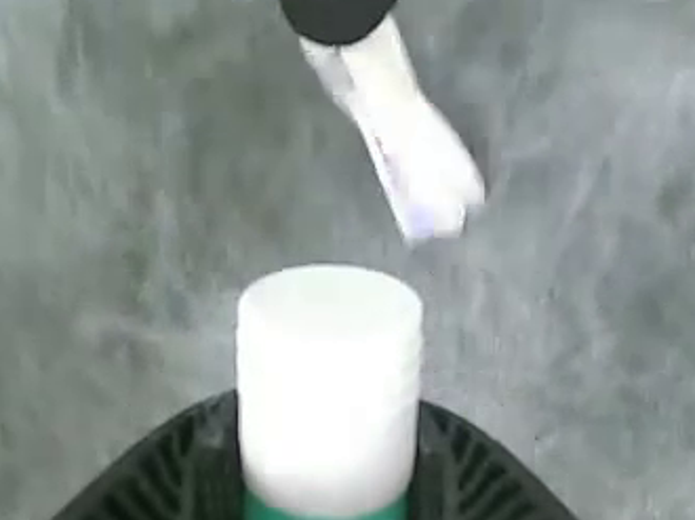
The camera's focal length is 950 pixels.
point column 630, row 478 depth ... 24.7 cm
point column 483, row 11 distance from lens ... 24.4 cm
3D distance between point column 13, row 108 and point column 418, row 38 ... 10.5 cm
